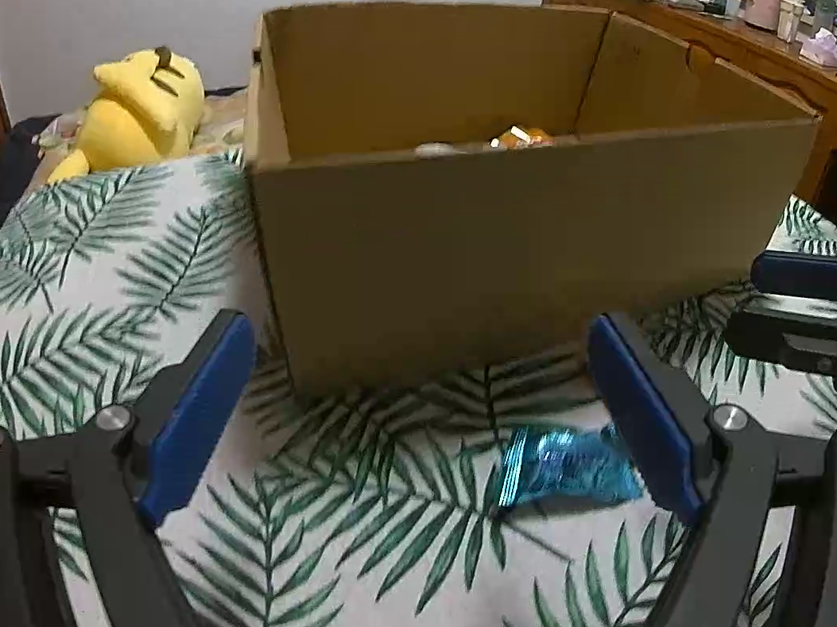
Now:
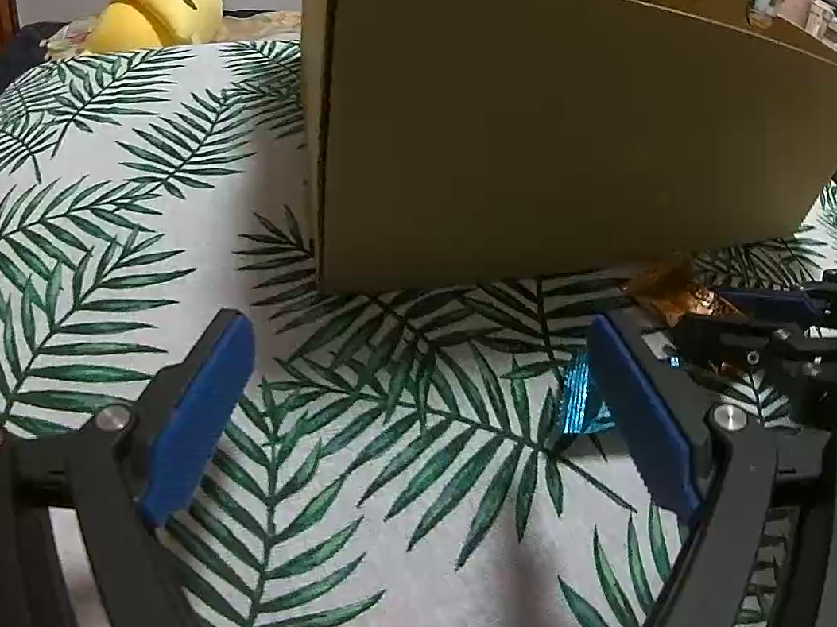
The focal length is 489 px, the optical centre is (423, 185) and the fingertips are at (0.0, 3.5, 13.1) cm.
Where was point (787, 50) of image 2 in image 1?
[714, 133]
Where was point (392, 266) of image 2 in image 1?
[354, 366]
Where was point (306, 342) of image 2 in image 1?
[287, 442]
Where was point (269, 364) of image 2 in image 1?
[259, 462]
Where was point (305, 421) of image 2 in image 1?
[291, 505]
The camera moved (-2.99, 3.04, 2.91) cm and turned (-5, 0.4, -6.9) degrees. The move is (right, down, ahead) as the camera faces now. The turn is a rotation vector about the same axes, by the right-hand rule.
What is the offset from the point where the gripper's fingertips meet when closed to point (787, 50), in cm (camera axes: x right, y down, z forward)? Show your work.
Same point in image 1: (714, 133)
Lens distortion: too large to triangulate
Estimated depth ~ 14.9 cm
Right of the camera ~ 14.5 cm
Down from the camera ~ -5.4 cm
From the fingertips = (right, down, depth) - fingertips = (14.5, -5.4, 14.9) - (0.0, 3.5, 13.1) = (14.5, -8.9, 1.8) cm
Would closing now pinch that exact spot? no
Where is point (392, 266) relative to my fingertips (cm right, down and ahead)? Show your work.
Same point in image 1: (354, 366)
Lens distortion: too large to triangulate
Estimated depth ~ 17.6 cm
Right of the camera = (x - centre x) * depth / focal length = (392 - 423) * 17.6 / 489 = -1.1 cm
Down from the camera = (y - centre y) * depth / focal length = (266 - 185) * 17.6 / 489 = 2.9 cm
From the fingertips = (right, down, depth) - fingertips = (-1.1, 2.9, 17.6) - (0.0, 3.5, 13.1) = (-1.1, -0.6, 4.5) cm
Would closing now pinch that exact spot? no
